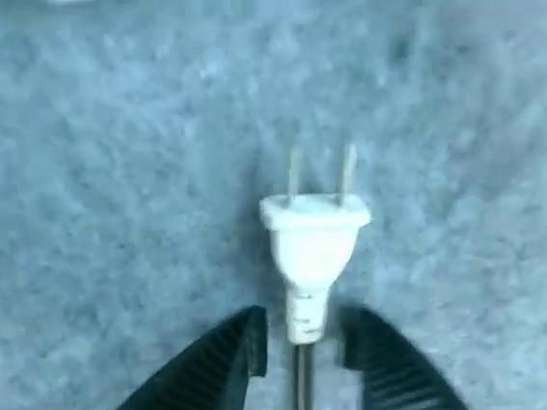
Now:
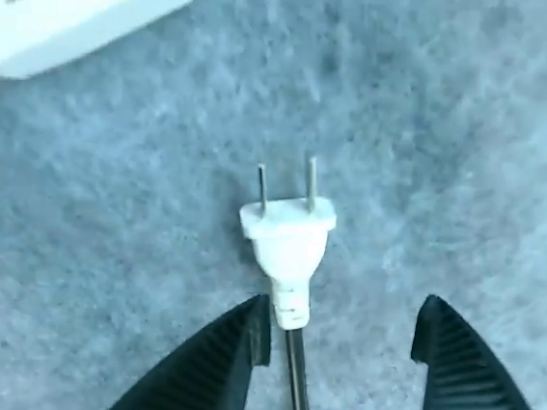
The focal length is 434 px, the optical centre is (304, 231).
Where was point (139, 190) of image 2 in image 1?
[163, 163]
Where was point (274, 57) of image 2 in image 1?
[347, 31]
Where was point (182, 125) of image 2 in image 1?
[229, 95]
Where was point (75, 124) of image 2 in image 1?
[107, 74]
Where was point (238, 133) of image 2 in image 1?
[292, 112]
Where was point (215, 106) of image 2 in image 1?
[272, 78]
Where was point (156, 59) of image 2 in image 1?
[217, 15]
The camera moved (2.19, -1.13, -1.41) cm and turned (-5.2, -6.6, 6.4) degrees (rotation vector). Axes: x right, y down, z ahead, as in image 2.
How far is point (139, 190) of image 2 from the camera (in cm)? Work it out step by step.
In image 1: (163, 163)
Lens distortion: small
Corrected for the turn = (163, 163) rotated by (5.2, 6.6, -6.4) degrees = (206, 138)
Disparity in x = 206 - 139 = 67 px
Pixels from centre = 206 - 304 = -98 px
Depth = (focal length * move right - pixels from centre * move ahead) / disparity = (434 * 2.19 - (-98) * (-1.41)) / 67 = (950.46 - 138.18) / 67 = 812.28 / 67 = 12.1 cm
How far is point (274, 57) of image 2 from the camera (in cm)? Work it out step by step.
In image 1: (347, 31)
Lens distortion: small
Corrected for the turn = (347, 31) rotated by (5.2, 6.6, -6.4) degrees = (375, -29)
Disparity in x = 375 - 274 = 101 px
Pixels from centre = 375 - 304 = 71 px
Depth = (focal length * move right - pixels from centre * move ahead) / disparity = (434 * 2.19 - 71 * (-1.41)) / 101 = (950.46 - (-100.11)) / 101 = 1050.57 / 101 = 10.4 cm
